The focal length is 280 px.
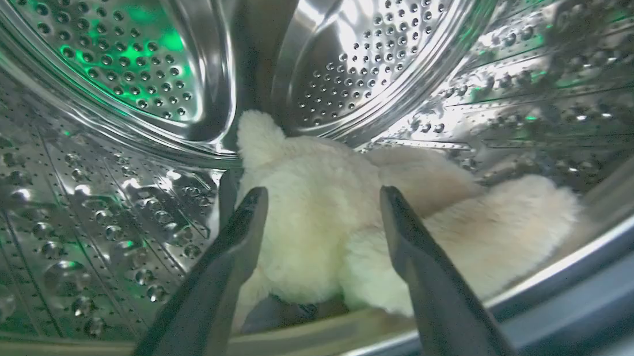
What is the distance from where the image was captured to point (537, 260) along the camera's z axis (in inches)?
4.37

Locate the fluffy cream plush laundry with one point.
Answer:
[313,231]

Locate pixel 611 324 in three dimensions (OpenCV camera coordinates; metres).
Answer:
(0.113, 0.057, 0.095)

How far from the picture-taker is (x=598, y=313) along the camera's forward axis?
0.099 meters

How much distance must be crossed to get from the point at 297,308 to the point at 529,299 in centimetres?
11.0

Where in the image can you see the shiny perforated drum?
[112,64]

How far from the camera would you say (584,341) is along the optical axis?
0.322 feet

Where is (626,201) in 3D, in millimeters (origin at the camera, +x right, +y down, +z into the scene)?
(134, 10, 108)

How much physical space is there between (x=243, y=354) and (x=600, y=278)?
0.153 meters

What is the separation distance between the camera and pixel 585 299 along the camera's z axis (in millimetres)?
103

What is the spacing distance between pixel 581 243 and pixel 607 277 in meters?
0.016

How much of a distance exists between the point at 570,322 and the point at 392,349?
0.241 feet

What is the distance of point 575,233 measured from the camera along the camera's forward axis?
0.115m

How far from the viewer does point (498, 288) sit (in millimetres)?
109

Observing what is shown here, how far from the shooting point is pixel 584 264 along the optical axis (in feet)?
0.352

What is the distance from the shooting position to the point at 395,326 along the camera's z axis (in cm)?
11.9
